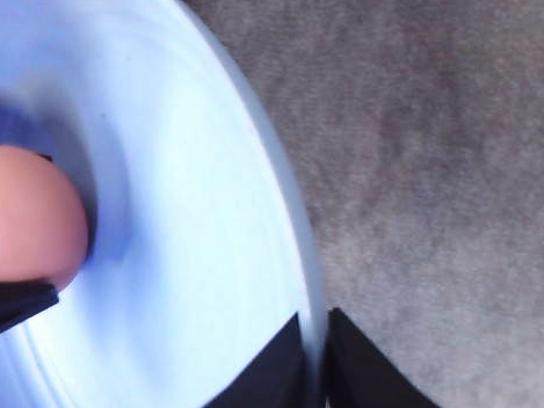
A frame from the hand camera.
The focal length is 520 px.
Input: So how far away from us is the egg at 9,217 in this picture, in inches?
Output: 6.7 in
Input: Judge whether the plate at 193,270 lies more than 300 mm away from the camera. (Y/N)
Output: N
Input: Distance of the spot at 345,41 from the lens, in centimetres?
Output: 22.4 cm
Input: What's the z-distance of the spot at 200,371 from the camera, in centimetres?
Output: 16.6 cm
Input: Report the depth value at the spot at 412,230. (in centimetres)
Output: 20.0 cm
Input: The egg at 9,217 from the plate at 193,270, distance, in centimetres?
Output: 5.9 cm
